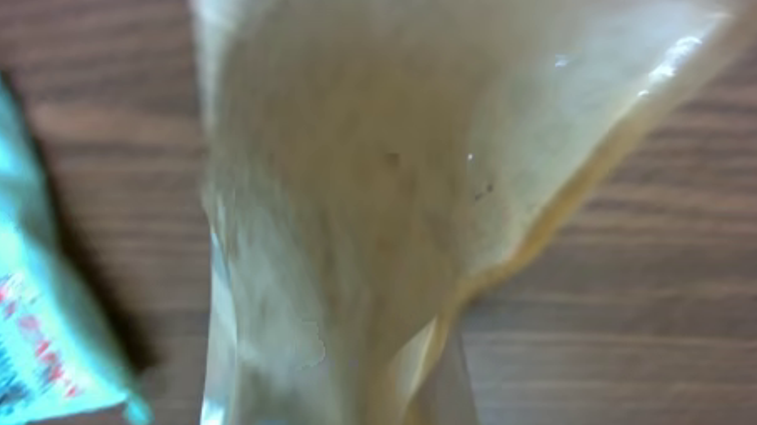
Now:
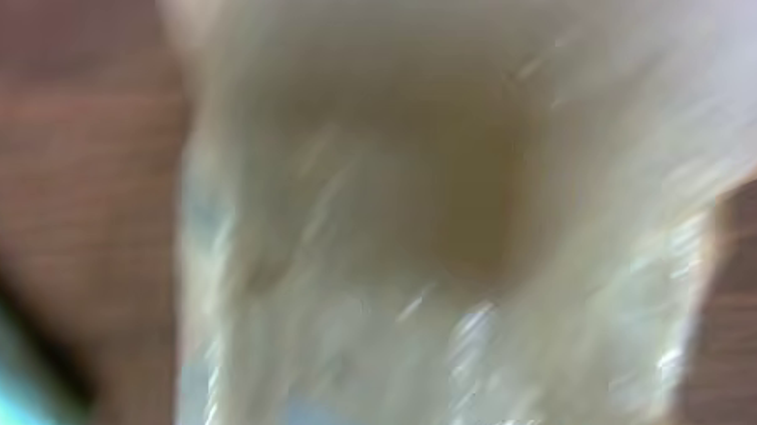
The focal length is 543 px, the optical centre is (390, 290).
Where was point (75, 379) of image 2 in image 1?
[131, 350]
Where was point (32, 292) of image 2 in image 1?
[110, 277]
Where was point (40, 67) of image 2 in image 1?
[160, 109]
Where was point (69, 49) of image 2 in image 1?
[186, 100]
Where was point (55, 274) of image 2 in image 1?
[134, 265]
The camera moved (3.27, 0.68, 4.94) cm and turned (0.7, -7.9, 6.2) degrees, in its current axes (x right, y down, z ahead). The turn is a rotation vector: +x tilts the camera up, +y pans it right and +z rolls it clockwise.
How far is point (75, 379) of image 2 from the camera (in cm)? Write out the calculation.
In image 1: (131, 350)
Lens distortion: small
With the camera's turn undone = (131, 350) rotated by (-0.7, 7.9, -6.2) degrees = (225, 376)
Parallax in x = 225 - 75 = 150 px
Pixels from centre = 225 - 390 = -165 px
Depth = (focal length · move right - pixels from centre · move ahead) / parallax = (543 · 3.27 - (-165) · 4.94) / 150 = (1775.61 - (-815.1)) / 150 = 2590.71 / 150 = 17.3 cm
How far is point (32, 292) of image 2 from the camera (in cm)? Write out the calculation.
In image 1: (110, 277)
Lens distortion: small
With the camera's turn undone = (110, 277) rotated by (-0.7, 7.9, -6.2) degrees = (199, 309)
Parallax in x = 199 - 32 = 167 px
Pixels from centre = 199 - 390 = -191 px
Depth = (focal length · move right - pixels from centre · move ahead) / parallax = (543 · 3.27 - (-191) · 4.94) / 167 = (1775.61 - (-943.54)) / 167 = 2719.15 / 167 = 16.3 cm
